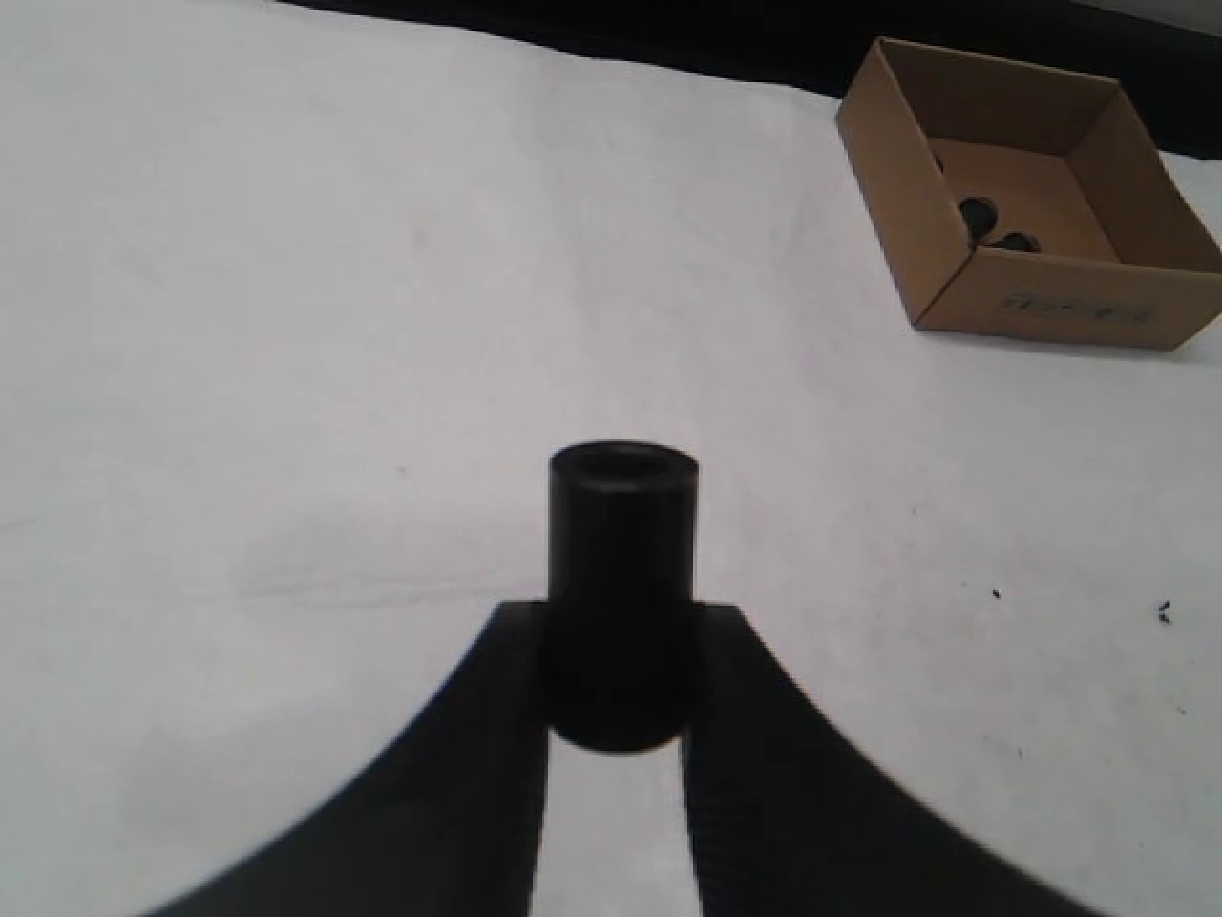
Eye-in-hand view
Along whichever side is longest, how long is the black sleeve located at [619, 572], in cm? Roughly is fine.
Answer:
Looks like 4 cm.
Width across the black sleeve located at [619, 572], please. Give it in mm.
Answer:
Roughly 17 mm.
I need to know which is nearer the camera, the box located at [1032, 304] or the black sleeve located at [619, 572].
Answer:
The black sleeve is nearer.
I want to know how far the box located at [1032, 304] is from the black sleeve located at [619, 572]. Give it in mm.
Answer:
It comes to 365 mm.
